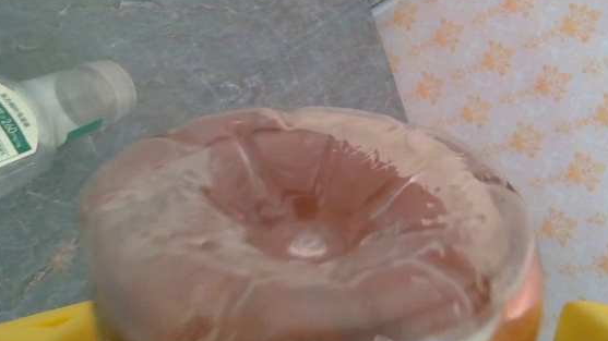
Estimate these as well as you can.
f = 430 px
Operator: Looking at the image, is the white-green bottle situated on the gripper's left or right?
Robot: I'd say left.
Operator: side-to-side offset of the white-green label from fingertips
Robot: About 6.3 inches left, I think.
